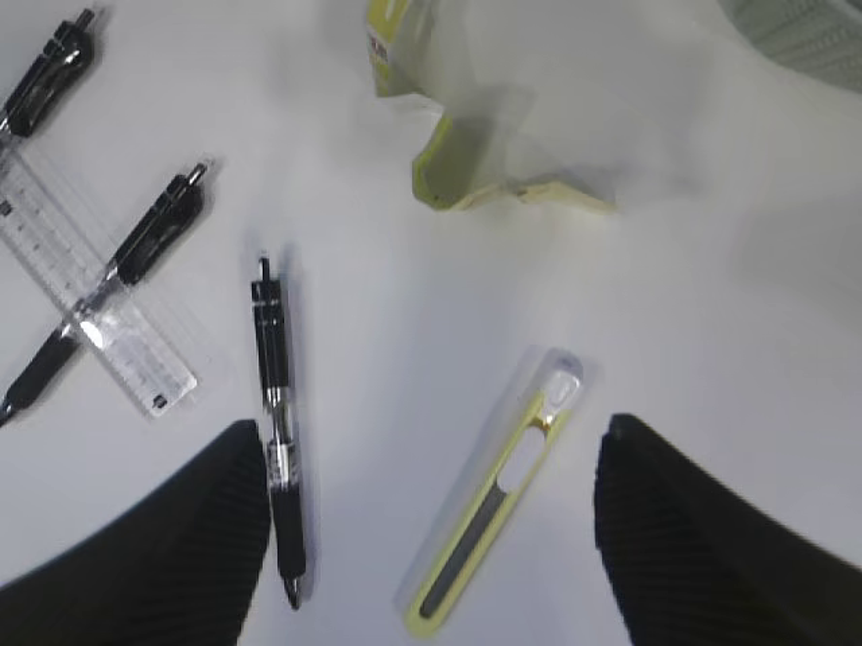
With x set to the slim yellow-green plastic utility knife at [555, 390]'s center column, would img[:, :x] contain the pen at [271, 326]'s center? yes
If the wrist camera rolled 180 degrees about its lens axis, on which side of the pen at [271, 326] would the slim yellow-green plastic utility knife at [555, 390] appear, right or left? left
